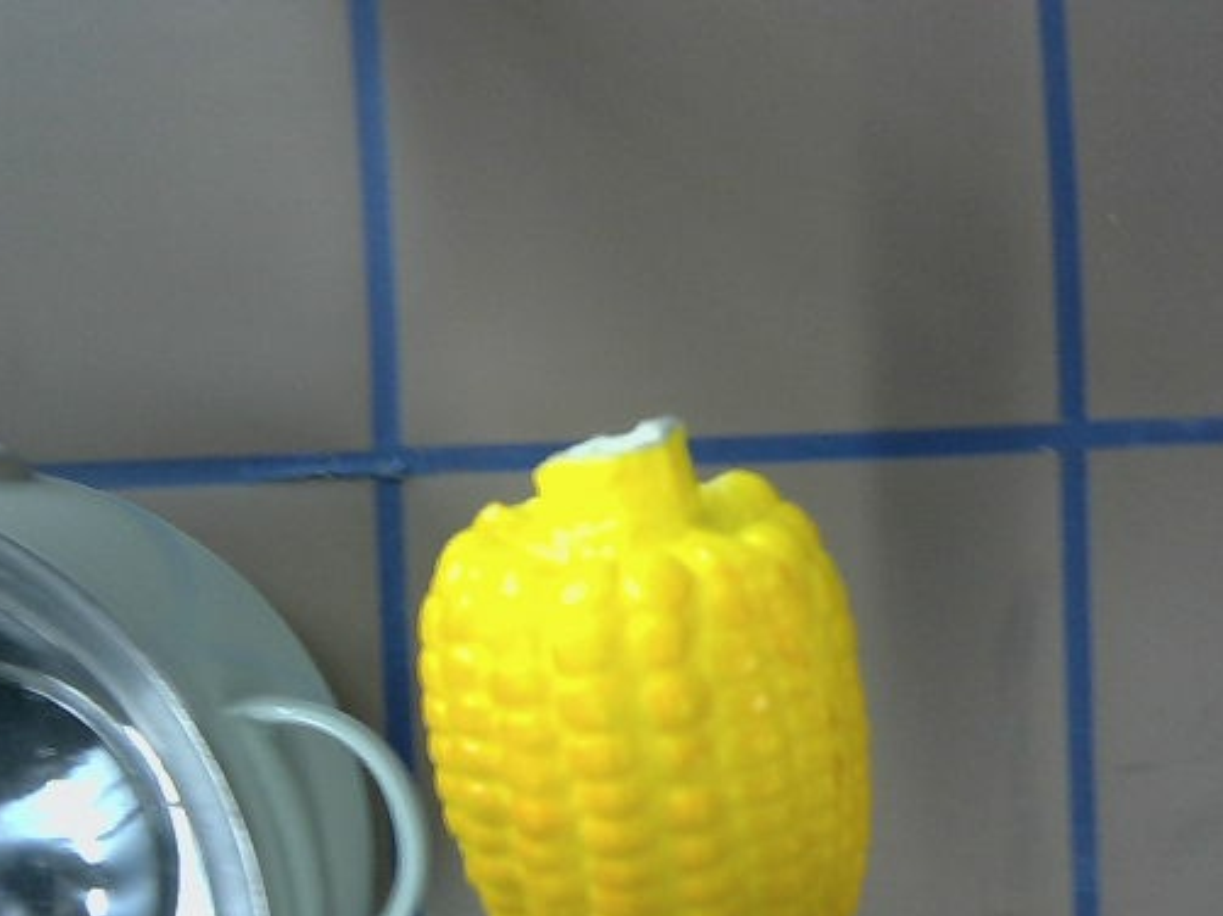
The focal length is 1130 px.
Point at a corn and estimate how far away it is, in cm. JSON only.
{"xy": [646, 712], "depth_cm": 12.2}
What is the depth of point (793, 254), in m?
0.393
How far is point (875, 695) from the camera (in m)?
0.401
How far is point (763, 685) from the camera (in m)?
0.125
